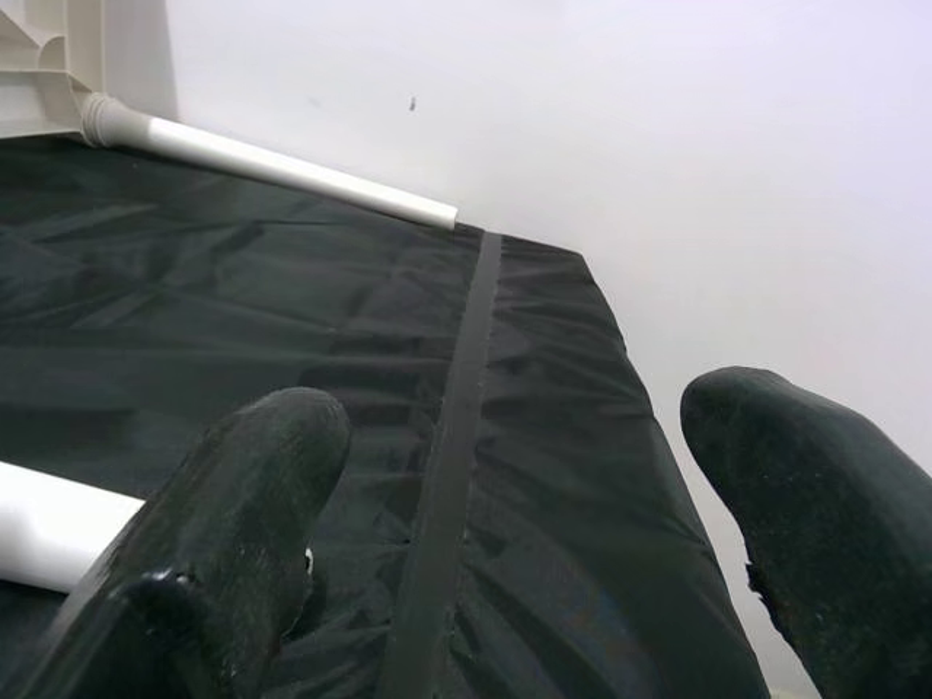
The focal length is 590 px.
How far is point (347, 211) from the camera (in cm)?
54.9
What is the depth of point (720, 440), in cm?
9.2
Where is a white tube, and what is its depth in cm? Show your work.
Position in the image: (111, 124)
Edge pixels: (83, 116), (455, 209)
Span in the image = sqrt((455 - 83)**2 + (209 - 116)**2) = 383 px
True span ~ 35.8 cm
Depth = focal length * true span / span in the image = 590 * 35.8 / 383 = 55.1 cm
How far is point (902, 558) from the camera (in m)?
0.059
